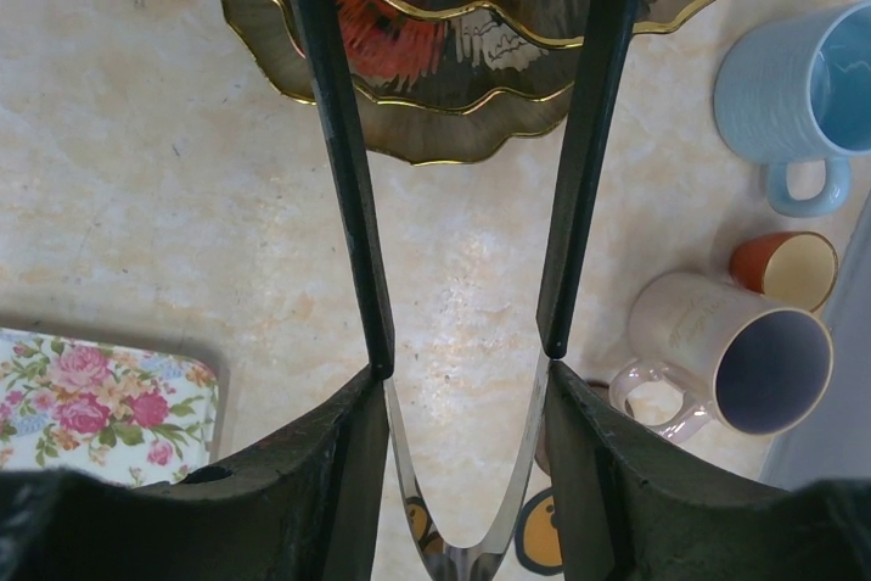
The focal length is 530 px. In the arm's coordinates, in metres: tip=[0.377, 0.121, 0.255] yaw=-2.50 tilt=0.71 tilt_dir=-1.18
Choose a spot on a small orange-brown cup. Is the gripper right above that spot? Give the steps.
Small orange-brown cup: at (781, 262)
Going straight down, the gripper lands at: (404, 264)
Offset right in the picture ≈ 0.267 m
Offset up in the picture ≈ 0.004 m
Picture right, in the arm's axes = (cos(yaw), sin(yaw)) = (cos(-2.50), sin(-2.50)) = (-0.801, -0.598)
Picture up, in the arm's axes = (-sin(yaw), cos(yaw)) = (0.598, -0.801)
Move = offset right · picture right + offset up · picture up = 0.267 · (-0.801, -0.598) + 0.004 · (0.598, -0.801) = (-0.211, -0.163) m
Goal = tip + move = (0.377, 0.121) + (-0.211, -0.163) = (0.166, -0.042) m
Length of the move = √((-0.211)² + (-0.163)²) = 0.267 m
Lined up (within 0.02 m)? 0.267 ≥ 0.02, so no
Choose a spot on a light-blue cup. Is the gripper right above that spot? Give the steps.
Light-blue cup: at (842, 85)
Going straight down, the gripper lands at: (404, 264)
Offset right in the picture ≈ 0.311 m
Offset up in the picture ≈ 0.130 m
Picture right, in the arm's axes = (cos(yaw), sin(yaw)) = (cos(-2.50), sin(-2.50)) = (-0.801, -0.598)
Picture up, in the arm's axes = (-sin(yaw), cos(yaw)) = (0.598, -0.801)
Move = offset right · picture right + offset up · picture up = 0.311 · (-0.801, -0.598) + 0.130 · (0.598, -0.801) = (-0.171, -0.290) m
Goal = tip + move = (0.377, 0.121) + (-0.171, -0.290) = (0.206, -0.169) m
Length of the move = √((-0.171)² + (-0.290)²) = 0.337 m
Lined up (within 0.02 m)? 0.337 ≥ 0.02, so no
